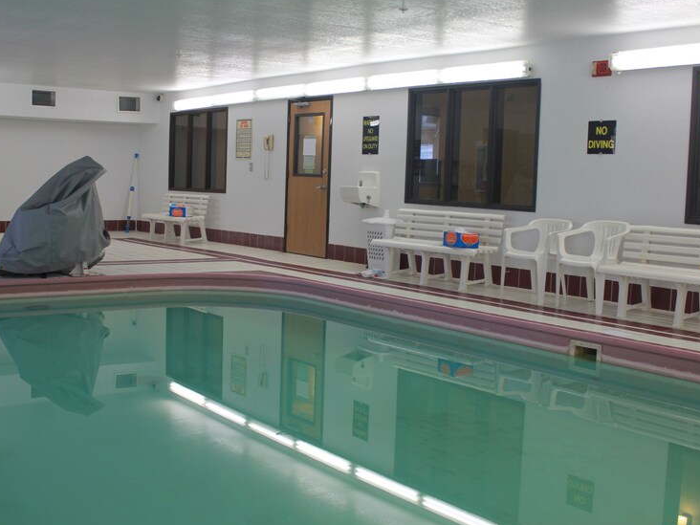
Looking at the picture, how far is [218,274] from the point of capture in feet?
28.8

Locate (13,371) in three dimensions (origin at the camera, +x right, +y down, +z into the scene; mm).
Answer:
(-2224, 721, 5490)

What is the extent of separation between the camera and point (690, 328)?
21.9 ft

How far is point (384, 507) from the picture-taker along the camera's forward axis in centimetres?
337

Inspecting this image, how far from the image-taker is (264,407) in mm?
4856

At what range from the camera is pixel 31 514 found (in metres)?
3.13

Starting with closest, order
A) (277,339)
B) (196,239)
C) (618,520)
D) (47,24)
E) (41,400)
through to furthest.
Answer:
(618,520)
(41,400)
(277,339)
(47,24)
(196,239)

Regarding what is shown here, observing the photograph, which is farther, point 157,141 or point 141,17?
point 157,141

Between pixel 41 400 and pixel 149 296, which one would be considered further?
pixel 149 296

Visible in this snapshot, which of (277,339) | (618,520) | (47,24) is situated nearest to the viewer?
(618,520)

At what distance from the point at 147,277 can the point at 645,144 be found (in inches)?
195

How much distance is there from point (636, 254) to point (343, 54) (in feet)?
13.2

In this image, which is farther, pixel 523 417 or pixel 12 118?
pixel 12 118

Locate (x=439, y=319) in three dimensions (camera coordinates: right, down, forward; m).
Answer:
(0.77, 0.49, 7.23)

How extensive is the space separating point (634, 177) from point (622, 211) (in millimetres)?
336

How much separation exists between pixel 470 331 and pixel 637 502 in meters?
3.34

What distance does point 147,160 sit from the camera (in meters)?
15.1

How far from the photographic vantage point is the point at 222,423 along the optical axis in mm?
4466

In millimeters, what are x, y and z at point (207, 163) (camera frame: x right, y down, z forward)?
(-2329, -1619, 13572)

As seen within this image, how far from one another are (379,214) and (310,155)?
1.66 meters

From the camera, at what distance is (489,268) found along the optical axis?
28.5 ft

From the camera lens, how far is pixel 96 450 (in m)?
3.94

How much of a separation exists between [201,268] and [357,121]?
9.07 ft
